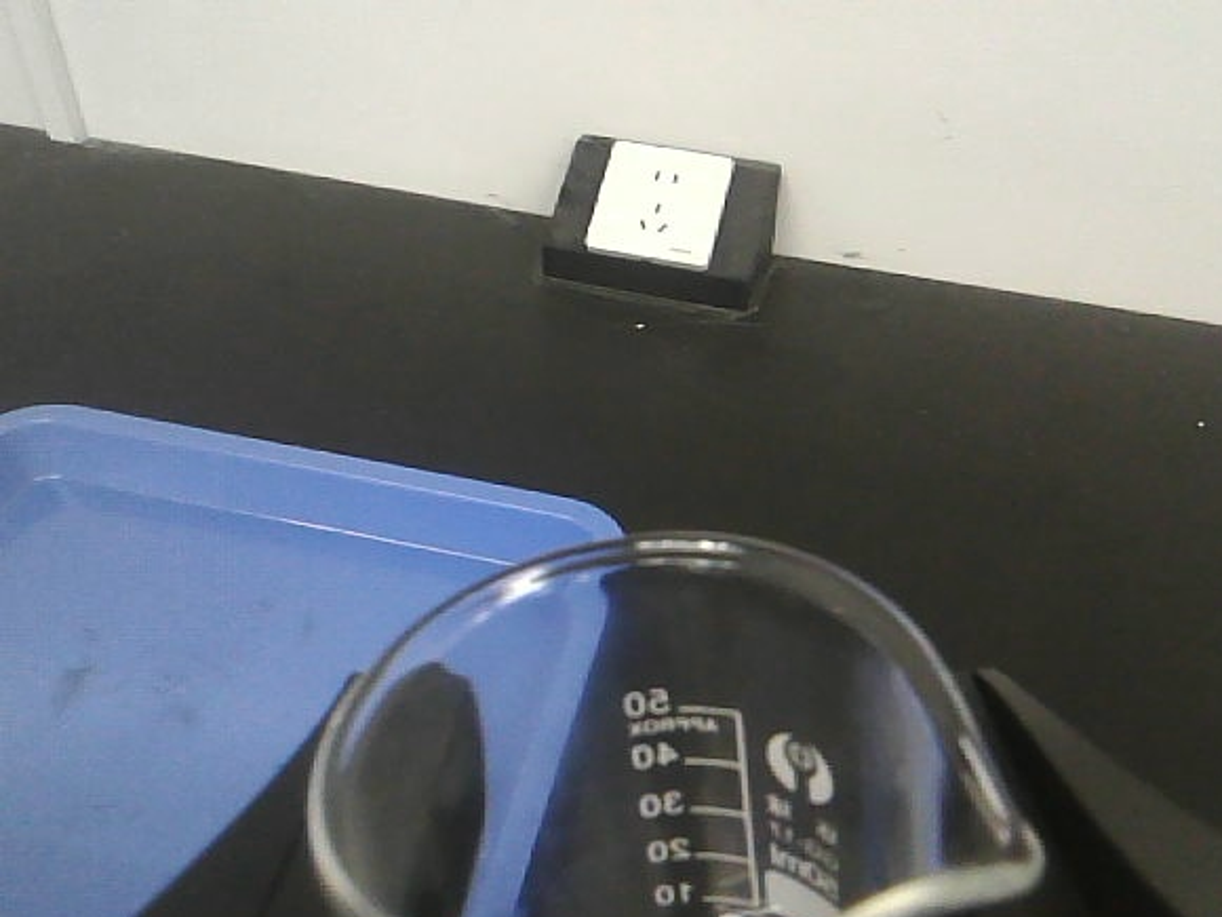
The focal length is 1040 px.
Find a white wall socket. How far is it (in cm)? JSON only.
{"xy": [662, 194], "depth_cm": 71.5}
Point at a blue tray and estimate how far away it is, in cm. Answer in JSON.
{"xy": [199, 580], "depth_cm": 48.0}
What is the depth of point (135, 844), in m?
0.378
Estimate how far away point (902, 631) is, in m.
0.108
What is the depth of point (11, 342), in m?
0.621
